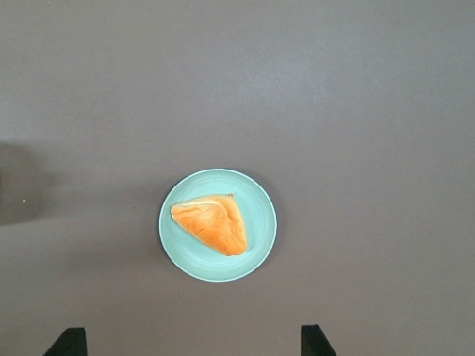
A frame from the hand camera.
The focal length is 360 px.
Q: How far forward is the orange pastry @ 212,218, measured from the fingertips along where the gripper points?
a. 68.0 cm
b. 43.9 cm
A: b
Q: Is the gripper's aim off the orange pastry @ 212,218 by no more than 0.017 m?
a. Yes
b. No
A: b
